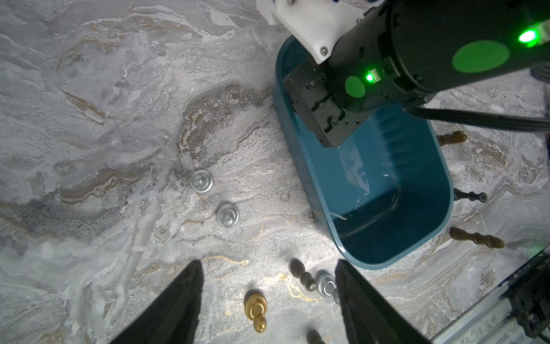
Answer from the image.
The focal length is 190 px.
How far should the hand move laterally to line up with the brown pawn at (298, 271)? Answer in a sentence. I need to move sideways to line up with the brown pawn at (298, 271), and the move is 31 mm right.
From the wrist camera view, how far is the dark teal storage box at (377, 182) from the fingertips? Answer in a sentence. The Euclidean distance from the gripper fingertips to the dark teal storage box is 231 mm.
How far forward is the brown pawn at (298, 271), measured from the fingertips along where the gripper points? Answer in a sentence. For the fingertips to be even with the brown pawn at (298, 271), the arm must advance 79 mm.
Measure how far the brown pawn at (298, 271) sits above or below the gripper's centerline in the wrist view. Answer in a sentence. For the arm to point straight at the brown pawn at (298, 271), its up/down shift in the gripper's own frame is 113 mm down.
